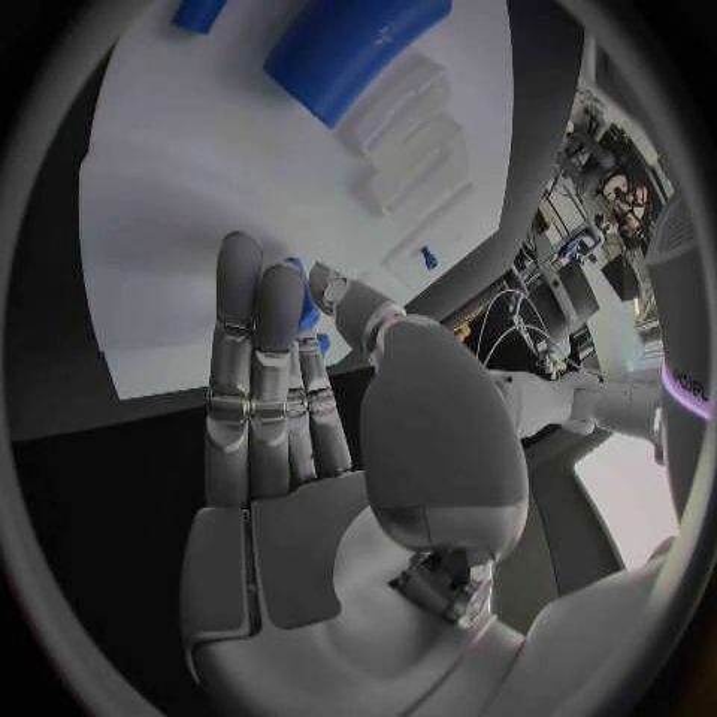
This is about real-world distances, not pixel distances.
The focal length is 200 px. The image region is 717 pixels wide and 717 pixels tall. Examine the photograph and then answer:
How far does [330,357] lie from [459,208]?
0.287m

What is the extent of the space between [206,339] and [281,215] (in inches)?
4.70

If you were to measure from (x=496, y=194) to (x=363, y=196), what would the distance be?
183mm

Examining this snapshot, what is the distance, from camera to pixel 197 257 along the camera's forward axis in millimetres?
94

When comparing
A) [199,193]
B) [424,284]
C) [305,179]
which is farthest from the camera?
[424,284]

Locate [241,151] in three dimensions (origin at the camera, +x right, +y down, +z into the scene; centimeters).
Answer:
(-5.1, -7.5, 6.5)

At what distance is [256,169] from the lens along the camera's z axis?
0.249 ft

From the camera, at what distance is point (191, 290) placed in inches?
4.26

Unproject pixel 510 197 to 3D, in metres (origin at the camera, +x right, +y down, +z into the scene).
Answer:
(0.215, -0.174, 0.190)

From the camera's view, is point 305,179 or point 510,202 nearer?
point 305,179

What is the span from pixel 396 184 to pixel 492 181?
12.7cm

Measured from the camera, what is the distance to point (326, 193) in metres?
0.108

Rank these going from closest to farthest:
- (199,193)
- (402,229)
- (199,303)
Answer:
(199,193)
(199,303)
(402,229)

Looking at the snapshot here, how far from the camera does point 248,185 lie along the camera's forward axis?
8.1cm

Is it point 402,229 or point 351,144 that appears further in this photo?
point 402,229

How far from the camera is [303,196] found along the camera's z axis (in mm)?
103

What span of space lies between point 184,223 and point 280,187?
0.177 ft

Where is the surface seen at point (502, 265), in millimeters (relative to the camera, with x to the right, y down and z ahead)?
(426, -209, 454)

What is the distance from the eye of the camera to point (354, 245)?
6.36 inches

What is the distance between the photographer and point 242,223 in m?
0.096

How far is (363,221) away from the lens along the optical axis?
0.142m

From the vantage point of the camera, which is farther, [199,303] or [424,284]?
[424,284]

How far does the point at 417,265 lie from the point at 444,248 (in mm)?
42
